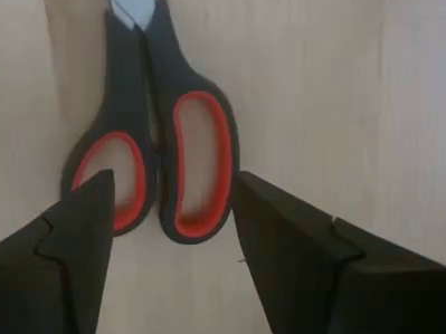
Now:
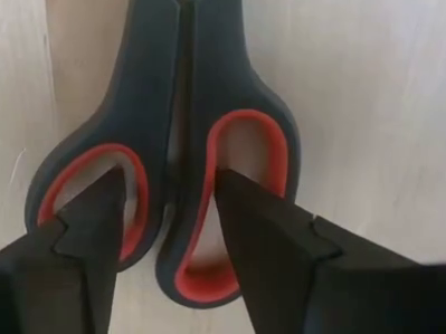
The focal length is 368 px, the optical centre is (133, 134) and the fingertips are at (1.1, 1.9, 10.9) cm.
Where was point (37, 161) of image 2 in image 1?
[65, 157]
